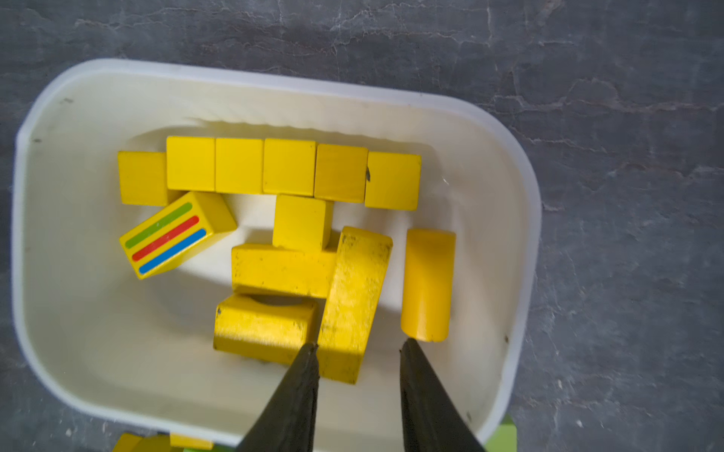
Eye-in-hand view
(1) sideways offset the yellow block located at (365, 248) vs gripper
Use a full sentence.
Solution: Laterally, the yellow block located at (365, 248) lies away from the gripper tips by 0.5 cm to the right.
(2) Where's the yellow cube located at (393, 176) relative to the claw, left or right? Use a full sentence.
Solution: The lateral correction needed for the yellow cube located at (393, 176) is to the right.
(3) Gripper-frame vertical error to the yellow block located at (365, 248)? Use a full sentence.
Solution: To bring the jaws onto the yellow block located at (365, 248) vertically in the wrist view, the gripper should travel 0.5 cm up.
(4) Project the fingertip-to-yellow block located at (365, 248) vector onto the approach axis: how long is it? Use a full sentence.
Solution: In the pointing direction, the distance still to close between the jaws and the yellow block located at (365, 248) is 6.6 cm.
